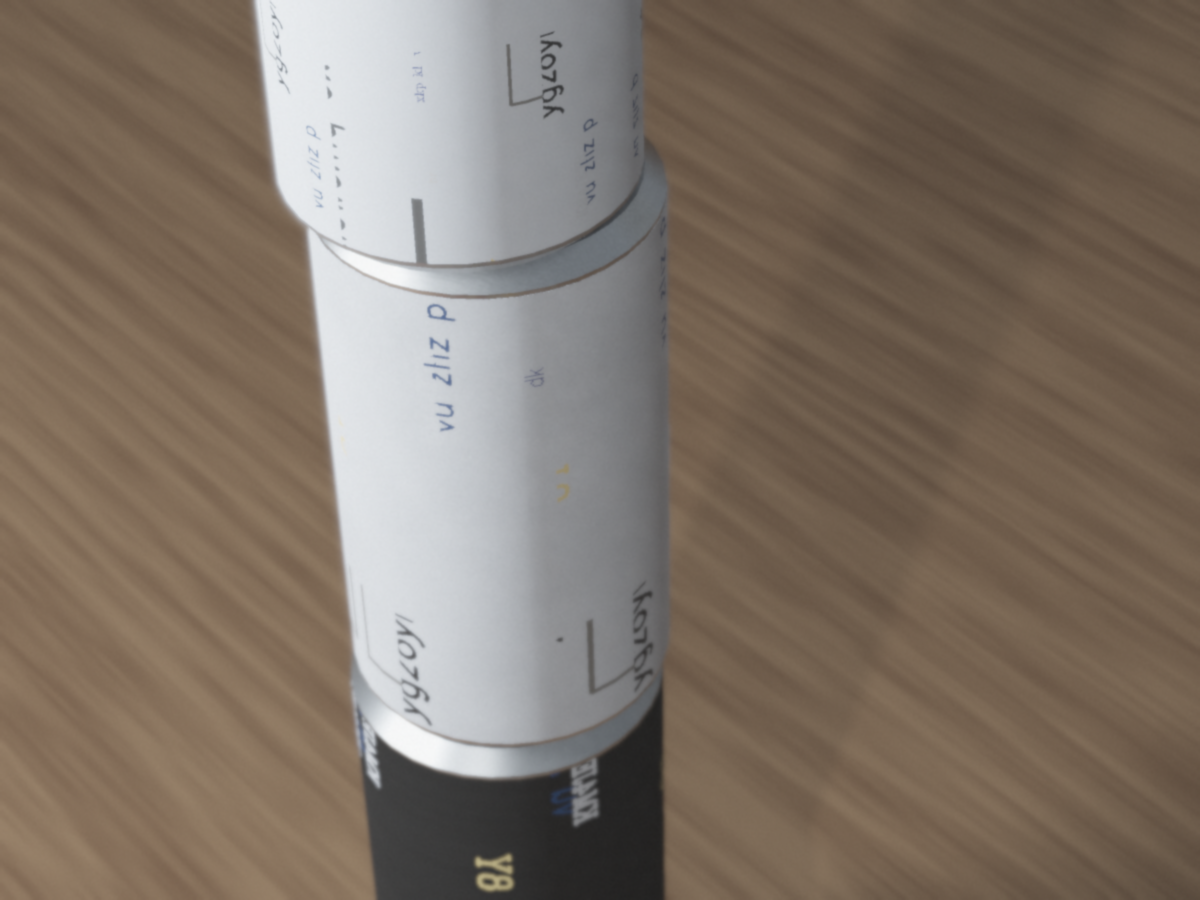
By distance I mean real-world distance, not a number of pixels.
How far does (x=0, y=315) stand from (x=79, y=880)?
0.890 ft

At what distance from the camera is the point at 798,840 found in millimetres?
790

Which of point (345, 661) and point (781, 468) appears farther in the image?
point (781, 468)

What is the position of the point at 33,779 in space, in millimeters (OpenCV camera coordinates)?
(-167, 97, 814)

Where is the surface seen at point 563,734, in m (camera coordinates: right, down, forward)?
(-0.007, 0.057, 0.553)

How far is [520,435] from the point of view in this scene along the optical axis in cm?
50.0

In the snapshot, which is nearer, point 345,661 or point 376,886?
point 376,886

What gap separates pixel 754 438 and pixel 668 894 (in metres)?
0.200

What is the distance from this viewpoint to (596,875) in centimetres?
58.6

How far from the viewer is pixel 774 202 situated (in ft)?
3.371

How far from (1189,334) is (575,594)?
486 millimetres

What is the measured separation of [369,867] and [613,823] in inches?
8.73

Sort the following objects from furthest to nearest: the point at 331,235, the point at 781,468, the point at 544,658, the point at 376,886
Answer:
the point at 781,468 > the point at 376,886 > the point at 544,658 > the point at 331,235

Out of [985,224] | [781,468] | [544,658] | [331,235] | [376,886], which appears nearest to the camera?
[331,235]

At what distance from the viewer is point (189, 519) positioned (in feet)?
2.953

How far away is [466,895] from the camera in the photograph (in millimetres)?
584

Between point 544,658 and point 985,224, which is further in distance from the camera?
point 985,224

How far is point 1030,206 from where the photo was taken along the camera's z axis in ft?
3.354

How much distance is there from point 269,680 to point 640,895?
0.265 metres

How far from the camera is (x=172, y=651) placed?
854 mm

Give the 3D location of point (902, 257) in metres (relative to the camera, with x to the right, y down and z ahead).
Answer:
(0.110, -0.070, 1.000)

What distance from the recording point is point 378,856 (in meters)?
0.601

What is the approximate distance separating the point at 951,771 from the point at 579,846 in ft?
0.842
